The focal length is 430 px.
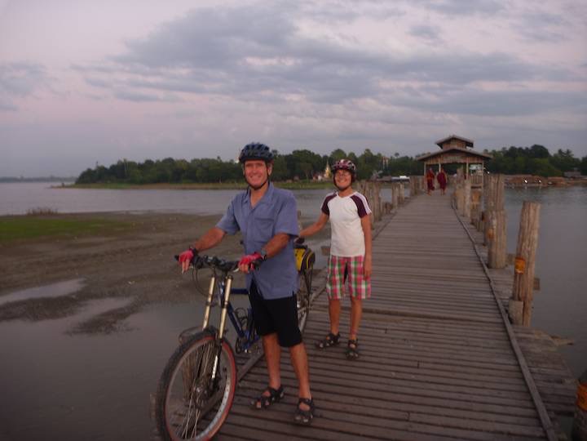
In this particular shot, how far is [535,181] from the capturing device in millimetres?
11547

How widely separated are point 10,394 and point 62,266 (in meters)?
10.5

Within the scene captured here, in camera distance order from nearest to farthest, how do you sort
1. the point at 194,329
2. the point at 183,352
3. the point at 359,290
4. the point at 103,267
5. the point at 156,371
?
1. the point at 183,352
2. the point at 194,329
3. the point at 359,290
4. the point at 156,371
5. the point at 103,267

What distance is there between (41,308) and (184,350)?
33.8ft

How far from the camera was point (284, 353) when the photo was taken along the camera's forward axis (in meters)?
4.73

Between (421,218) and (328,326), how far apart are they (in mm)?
11161

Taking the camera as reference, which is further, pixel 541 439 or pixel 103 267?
pixel 103 267

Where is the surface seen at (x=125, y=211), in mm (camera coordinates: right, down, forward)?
(-16362, -832, 42219)

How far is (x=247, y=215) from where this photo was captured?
10.6ft

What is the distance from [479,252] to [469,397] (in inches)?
267

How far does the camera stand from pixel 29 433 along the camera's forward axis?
5645mm

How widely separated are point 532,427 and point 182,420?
2655mm

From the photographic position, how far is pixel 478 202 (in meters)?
24.6

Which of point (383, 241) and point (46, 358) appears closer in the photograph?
point (46, 358)

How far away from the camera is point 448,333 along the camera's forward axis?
5324mm

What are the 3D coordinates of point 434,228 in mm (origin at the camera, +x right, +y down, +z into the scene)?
(4447, 243, 13656)

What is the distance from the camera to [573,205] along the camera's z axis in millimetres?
44875

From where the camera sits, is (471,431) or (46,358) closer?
(471,431)

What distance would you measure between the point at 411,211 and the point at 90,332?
1266 centimetres

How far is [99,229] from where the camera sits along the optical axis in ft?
85.7

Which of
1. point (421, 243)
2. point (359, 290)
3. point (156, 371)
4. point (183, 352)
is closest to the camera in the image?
point (183, 352)

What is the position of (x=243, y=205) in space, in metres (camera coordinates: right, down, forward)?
(-0.38, -0.11, 3.29)

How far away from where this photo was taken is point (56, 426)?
5.79m
